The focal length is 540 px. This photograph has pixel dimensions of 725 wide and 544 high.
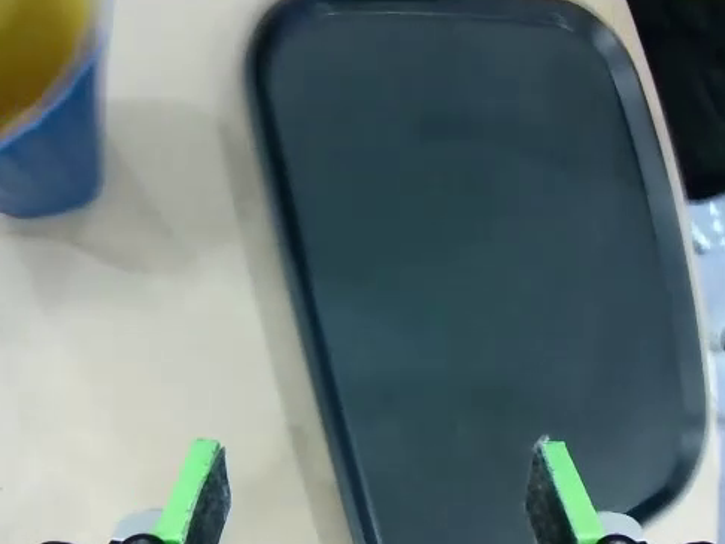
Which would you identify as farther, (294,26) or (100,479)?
(294,26)

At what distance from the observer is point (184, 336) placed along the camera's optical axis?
0.753 feet

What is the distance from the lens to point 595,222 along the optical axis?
31.3cm

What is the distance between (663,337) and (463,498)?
0.598ft

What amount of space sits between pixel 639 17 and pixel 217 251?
0.433 m

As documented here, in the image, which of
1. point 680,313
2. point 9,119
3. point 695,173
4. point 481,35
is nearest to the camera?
point 9,119

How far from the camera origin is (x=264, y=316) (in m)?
0.243

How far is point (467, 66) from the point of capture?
0.291m

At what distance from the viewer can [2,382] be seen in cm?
19.8

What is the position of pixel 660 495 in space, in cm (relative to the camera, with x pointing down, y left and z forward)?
(15.4, -20.8, 31.2)

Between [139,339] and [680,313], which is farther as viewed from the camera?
[680,313]

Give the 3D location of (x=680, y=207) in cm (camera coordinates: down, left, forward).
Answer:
(-5.0, -23.5, 34.9)

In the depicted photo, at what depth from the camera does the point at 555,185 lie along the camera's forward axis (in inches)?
11.98

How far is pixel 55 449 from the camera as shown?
0.203 metres

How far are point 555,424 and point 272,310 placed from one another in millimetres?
174

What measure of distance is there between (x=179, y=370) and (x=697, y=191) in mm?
521

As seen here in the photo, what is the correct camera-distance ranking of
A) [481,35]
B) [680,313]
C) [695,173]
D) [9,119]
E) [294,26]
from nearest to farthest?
[9,119]
[294,26]
[481,35]
[680,313]
[695,173]

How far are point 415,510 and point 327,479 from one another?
0.049 metres

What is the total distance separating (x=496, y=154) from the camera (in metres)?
0.291

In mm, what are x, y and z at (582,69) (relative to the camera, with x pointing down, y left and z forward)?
(-138, -146, 323)

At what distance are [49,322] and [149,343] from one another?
0.047 metres

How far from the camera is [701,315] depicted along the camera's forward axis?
35.0cm
